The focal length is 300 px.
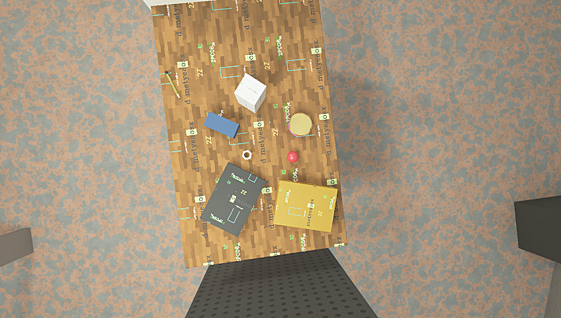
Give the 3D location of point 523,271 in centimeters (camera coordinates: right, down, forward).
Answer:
(171.6, 79.1, 213.3)

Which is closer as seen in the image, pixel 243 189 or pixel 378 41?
pixel 243 189

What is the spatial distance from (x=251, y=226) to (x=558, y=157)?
2314mm

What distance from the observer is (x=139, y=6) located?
1928 millimetres

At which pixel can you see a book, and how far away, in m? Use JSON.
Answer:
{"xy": [233, 199], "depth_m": 1.094}

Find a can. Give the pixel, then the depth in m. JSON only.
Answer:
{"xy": [300, 124], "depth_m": 1.096}

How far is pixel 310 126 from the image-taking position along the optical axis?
1.098 meters

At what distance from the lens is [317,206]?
1082 mm

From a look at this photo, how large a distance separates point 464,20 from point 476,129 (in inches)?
29.43

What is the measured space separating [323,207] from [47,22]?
6.818 feet

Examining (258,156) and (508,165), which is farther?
(508,165)

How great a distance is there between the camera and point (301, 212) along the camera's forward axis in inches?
42.45

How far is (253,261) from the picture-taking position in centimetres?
155.0

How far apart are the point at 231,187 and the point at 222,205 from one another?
0.238 feet

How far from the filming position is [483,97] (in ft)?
6.857

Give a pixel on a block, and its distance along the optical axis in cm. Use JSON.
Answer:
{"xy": [221, 124], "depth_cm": 104.7}

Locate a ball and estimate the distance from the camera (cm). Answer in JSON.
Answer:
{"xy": [292, 156], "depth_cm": 108.8}

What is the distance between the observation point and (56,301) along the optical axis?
1.928 meters

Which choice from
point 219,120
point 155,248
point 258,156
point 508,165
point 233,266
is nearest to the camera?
point 219,120

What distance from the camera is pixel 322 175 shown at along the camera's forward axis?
114.0 cm

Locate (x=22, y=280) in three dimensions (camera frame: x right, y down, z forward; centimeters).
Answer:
(-163.0, 76.8, 191.2)
